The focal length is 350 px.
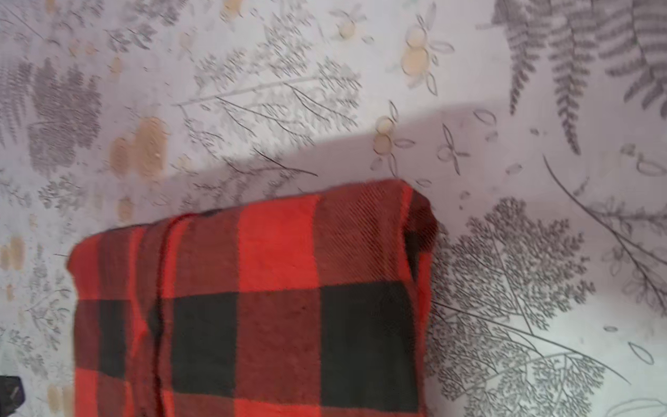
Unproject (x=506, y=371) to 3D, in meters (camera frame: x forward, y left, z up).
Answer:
(0.133, -0.071, -0.063)

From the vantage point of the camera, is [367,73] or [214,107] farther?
[214,107]

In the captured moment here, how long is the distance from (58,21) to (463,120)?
1.317ft

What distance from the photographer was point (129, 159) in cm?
30.6

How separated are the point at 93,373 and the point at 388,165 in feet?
0.714

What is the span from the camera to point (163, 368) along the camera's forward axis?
0.182 m

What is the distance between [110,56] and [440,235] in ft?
1.012

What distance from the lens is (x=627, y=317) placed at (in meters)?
0.110

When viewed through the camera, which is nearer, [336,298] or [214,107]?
[336,298]

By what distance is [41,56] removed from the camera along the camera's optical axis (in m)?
0.403

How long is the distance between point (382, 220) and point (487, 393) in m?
0.085

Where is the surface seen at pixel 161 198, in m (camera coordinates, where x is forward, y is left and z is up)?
(0.280, 0.123, 0.005)

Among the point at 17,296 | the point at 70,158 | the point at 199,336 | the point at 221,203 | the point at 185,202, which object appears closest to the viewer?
the point at 199,336

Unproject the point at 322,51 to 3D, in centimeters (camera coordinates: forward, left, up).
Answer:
(19.5, 0.4, 7.6)

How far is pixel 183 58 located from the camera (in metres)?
0.266

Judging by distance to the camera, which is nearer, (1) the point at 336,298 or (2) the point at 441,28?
(1) the point at 336,298

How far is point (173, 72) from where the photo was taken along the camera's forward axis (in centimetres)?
27.3

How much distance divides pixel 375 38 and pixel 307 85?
4.4 centimetres

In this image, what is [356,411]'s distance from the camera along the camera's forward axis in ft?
0.406

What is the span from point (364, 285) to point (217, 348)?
0.080 meters

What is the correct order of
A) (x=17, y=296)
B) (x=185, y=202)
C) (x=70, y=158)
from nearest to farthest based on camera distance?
(x=185, y=202), (x=70, y=158), (x=17, y=296)

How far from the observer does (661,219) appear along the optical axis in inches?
4.18

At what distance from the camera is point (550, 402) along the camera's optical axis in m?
0.122
